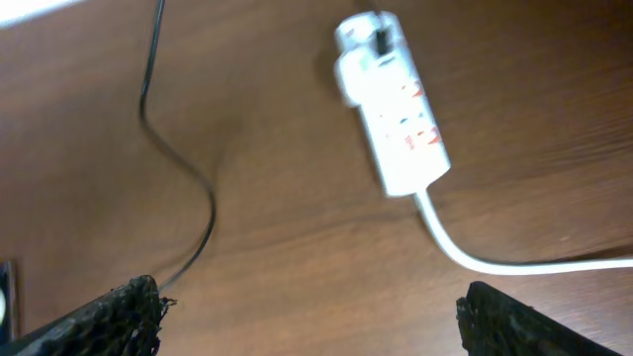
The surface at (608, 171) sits 32 centimetres from the camera.
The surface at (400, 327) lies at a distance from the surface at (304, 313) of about 10 centimetres.
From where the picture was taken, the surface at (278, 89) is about 39 centimetres away.
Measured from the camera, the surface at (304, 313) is 33 centimetres away.
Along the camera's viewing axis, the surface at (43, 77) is 43 centimetres out.
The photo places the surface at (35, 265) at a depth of 37 centimetres.
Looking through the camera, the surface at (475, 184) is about 34 centimetres away.
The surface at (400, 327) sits 31 centimetres from the camera.
